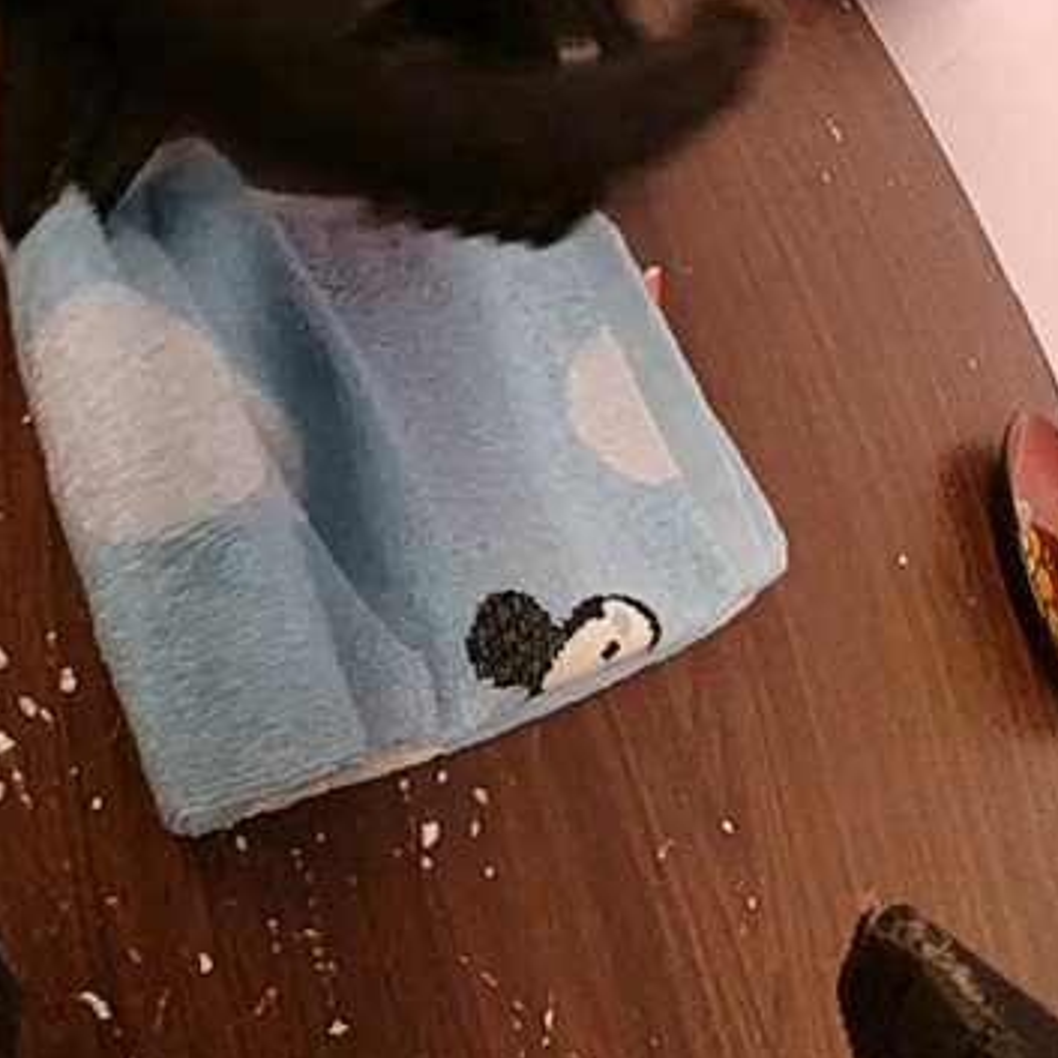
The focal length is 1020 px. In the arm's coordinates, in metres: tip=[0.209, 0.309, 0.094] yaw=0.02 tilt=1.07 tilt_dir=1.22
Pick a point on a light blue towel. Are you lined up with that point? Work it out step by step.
Light blue towel: pixel (394, 487)
Spot straight below the gripper: (161, 982)
Offset right in the image ≈ 0.032 m
Offset up in the image ≈ 0.095 m
Image right, in the arm's axes = (cos(yaw), sin(yaw)) = (cos(0.02), sin(0.02)) = (1.000, 0.020)
Image up, in the arm's axes = (-sin(yaw), cos(yaw)) = (-0.020, 1.000)
Move = offset right × image right + offset up × image up = 0.032 × (1.000, 0.020) + 0.095 × (-0.020, 1.000) = (0.030, 0.096) m
New position = tip + move = (0.209, 0.309) + (0.030, 0.096) = (0.239, 0.405) m
Distance to move = √(0.030² + 0.096²) = 0.101 m
Lined up (within 0.02 m)? 0.101 ≥ 0.02, so no
